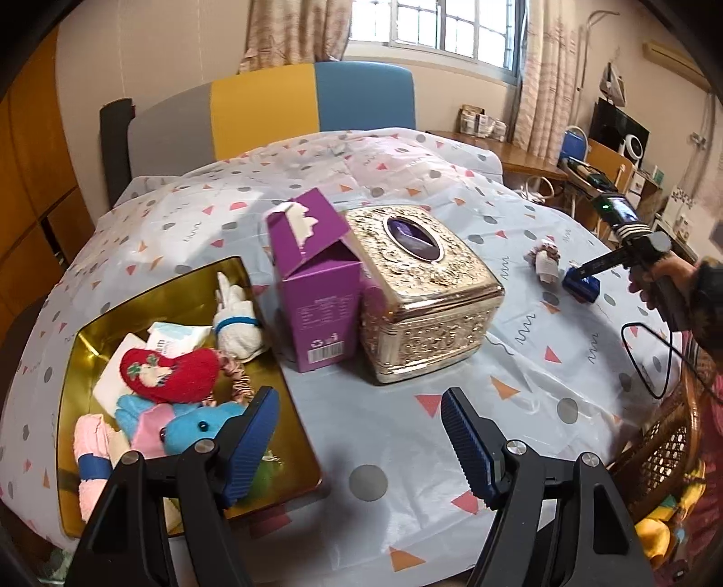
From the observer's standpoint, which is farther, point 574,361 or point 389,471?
point 574,361

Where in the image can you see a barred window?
[433,25]

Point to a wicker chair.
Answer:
(659, 433)

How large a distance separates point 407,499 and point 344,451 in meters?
0.07

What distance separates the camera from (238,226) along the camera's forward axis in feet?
1.54

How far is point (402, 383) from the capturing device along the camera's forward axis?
0.855ft

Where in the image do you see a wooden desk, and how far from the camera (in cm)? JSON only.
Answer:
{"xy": [515, 153], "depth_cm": 99.5}

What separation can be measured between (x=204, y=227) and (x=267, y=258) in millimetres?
190

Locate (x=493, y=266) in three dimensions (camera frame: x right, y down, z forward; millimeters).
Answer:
(213, -78, 400)

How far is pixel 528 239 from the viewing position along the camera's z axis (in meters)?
0.47

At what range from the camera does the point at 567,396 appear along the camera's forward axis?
23.7 cm

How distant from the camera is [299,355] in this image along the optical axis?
245mm

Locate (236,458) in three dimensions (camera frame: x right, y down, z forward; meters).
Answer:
(-0.037, 0.043, 0.070)

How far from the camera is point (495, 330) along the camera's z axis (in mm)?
307

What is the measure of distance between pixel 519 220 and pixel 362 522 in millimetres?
625

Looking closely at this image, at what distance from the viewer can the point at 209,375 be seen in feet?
0.68

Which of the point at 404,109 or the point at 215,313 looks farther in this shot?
the point at 404,109

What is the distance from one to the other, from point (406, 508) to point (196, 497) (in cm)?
18.3

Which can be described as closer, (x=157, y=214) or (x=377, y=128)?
(x=157, y=214)

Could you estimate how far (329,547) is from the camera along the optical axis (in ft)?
0.51
